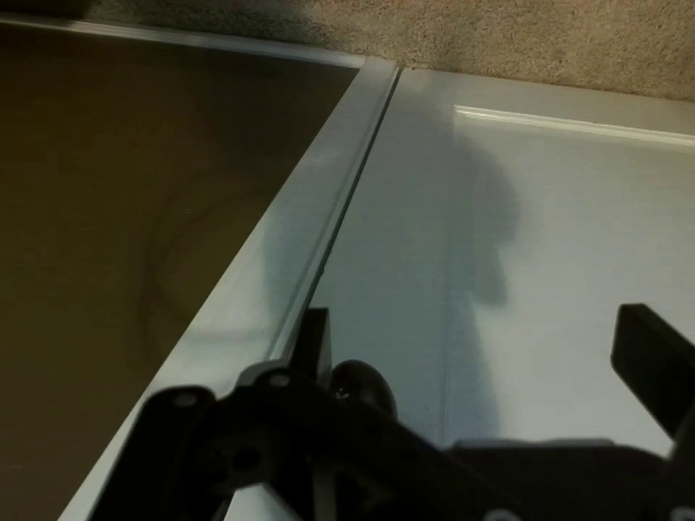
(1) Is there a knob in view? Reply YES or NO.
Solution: YES
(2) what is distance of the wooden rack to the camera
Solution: Wooden rack not visible
